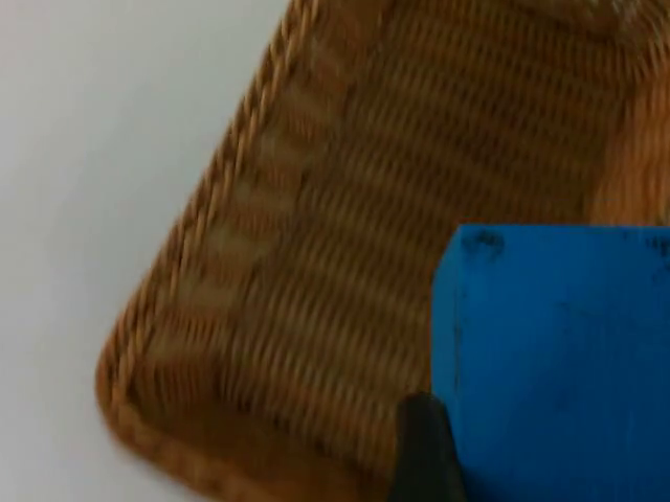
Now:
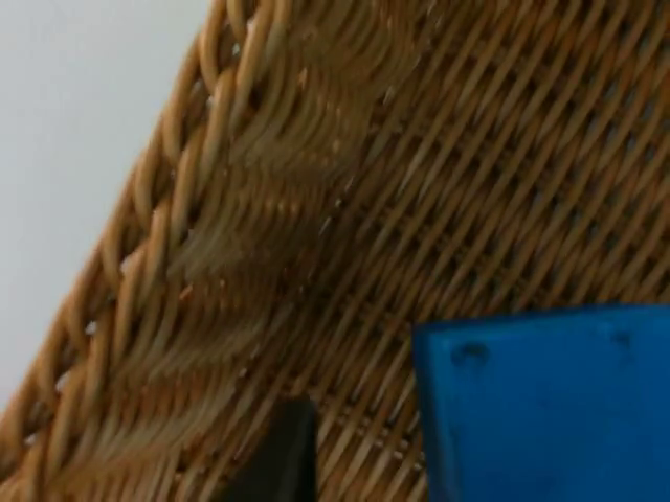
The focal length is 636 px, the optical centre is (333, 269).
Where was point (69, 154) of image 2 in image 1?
[194, 118]
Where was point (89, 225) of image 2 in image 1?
[204, 153]
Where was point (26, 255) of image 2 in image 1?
[171, 169]
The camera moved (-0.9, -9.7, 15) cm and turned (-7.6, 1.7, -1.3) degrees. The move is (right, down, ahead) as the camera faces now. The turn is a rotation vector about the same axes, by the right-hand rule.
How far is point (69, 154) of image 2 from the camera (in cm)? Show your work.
Match in image 1: (194, 118)
Lens distortion: small
Without the rotation = (194, 118) rotated by (7.6, -1.7, 1.3) degrees = (172, 20)
Shift in y = 20 - 154 = -134 px
Pixels from centre = 20 - 269 = -249 px
Depth = (focal length * move down - pixels from centre * move ahead) / shift = (636 * (-9.7) - (-249) * 15) / (-134) = (-6169.2 - (-3735)) / (-134) = -2434.2 / (-134) = 18.2 cm
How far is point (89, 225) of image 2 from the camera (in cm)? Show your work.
Match in image 1: (204, 153)
Lens distortion: small
Without the rotation = (204, 153) rotated by (7.6, -1.7, 1.3) degrees = (183, 59)
Shift in y = 59 - 225 = -166 px
Pixels from centre = 59 - 269 = -210 px
Depth = (focal length * move down - pixels from centre * move ahead) / shift = (636 * (-9.7) - (-210) * 15) / (-166) = (-6169.2 - (-3150)) / (-166) = -3019.2 / (-166) = 18.2 cm
